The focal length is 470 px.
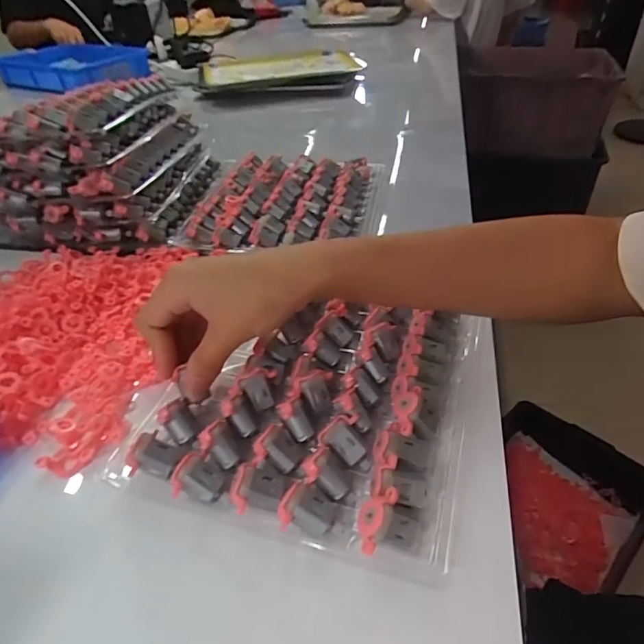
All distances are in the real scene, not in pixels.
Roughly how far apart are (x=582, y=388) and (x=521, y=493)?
28.5 centimetres

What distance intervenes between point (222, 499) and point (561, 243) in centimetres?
27.1

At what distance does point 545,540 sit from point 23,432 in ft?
3.517

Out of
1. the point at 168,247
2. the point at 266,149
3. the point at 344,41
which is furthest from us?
the point at 344,41

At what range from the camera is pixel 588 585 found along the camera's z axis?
0.981 meters

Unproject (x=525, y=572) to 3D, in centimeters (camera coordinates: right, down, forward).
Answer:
(43.5, 53.6, 101.0)

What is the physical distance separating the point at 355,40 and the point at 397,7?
247mm

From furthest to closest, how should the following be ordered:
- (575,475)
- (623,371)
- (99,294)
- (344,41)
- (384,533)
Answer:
(344,41) → (575,475) → (623,371) → (99,294) → (384,533)

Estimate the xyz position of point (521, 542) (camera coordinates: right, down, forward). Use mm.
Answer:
(436, 482, 1034)

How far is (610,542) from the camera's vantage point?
101.5cm

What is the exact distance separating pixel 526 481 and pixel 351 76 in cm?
101.5

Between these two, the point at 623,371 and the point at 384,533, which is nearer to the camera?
the point at 384,533

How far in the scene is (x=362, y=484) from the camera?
0.918 ft

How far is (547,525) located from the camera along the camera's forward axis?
105.1 cm

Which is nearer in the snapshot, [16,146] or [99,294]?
[99,294]

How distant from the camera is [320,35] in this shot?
5.954 ft

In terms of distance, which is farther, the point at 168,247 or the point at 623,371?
the point at 623,371

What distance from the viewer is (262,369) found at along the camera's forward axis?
0.319 meters

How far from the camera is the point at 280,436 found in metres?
0.284

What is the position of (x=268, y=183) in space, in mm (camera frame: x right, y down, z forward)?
(-67, -173, 590)

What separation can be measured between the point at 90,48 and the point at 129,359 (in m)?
1.433

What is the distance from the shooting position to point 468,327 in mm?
370

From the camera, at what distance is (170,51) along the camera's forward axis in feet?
4.663
